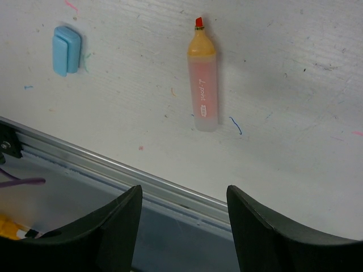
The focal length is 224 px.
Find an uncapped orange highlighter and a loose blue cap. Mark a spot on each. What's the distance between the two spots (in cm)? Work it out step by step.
Uncapped orange highlighter: at (203, 84), depth: about 19.3 cm
Loose blue cap: at (67, 43), depth: about 20.1 cm
Gap across the image: about 13.0 cm
Depth gap = 20.1 - 19.3 = 0.8 cm
Total distance = sqrt(gap across the image^2 + depth gap^2) = sqrt(13.0^2 + 0.8^2) = 13.0 cm
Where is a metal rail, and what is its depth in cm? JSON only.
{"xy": [113, 164], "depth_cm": 33.4}
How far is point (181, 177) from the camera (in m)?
0.31
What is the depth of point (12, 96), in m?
0.30
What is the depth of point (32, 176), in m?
0.46
